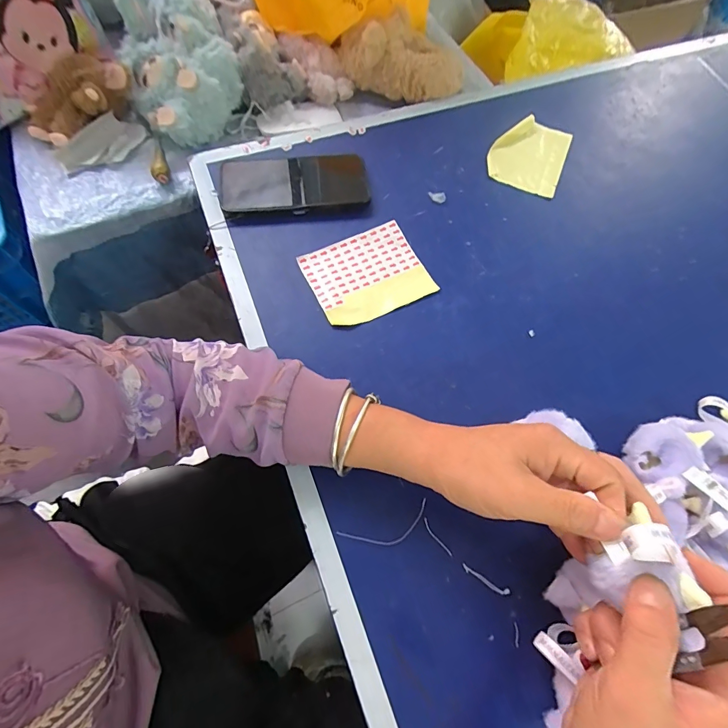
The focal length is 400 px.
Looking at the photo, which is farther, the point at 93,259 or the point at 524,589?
the point at 93,259

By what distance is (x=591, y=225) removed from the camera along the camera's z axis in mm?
464

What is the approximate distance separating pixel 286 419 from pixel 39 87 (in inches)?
20.65

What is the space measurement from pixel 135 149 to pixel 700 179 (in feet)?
2.333

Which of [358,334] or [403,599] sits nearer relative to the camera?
[403,599]

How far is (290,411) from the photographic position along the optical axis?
0.295m

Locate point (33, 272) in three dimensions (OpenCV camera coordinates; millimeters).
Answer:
(-405, -112, 484)

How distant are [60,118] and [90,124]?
37 mm

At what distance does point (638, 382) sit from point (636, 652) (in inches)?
10.32

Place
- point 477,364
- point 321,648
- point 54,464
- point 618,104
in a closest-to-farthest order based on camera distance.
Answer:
point 54,464 < point 477,364 < point 618,104 < point 321,648

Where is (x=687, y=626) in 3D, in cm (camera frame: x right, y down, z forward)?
(16.3, 13.2, 20.0)

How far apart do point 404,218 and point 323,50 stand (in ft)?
0.978

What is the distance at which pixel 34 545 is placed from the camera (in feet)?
0.806

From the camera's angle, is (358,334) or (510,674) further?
(358,334)

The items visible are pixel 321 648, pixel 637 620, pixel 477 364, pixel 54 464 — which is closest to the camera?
pixel 637 620

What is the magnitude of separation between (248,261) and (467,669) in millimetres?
411

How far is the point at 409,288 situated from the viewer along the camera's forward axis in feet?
1.375

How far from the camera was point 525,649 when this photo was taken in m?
0.295

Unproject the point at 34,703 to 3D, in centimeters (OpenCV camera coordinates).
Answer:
(-16.7, 17.2, 20.1)

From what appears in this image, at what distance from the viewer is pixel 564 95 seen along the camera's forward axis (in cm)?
53.9

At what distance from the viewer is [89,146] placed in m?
0.469

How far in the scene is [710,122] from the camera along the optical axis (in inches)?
21.42

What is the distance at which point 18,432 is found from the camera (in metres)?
0.212
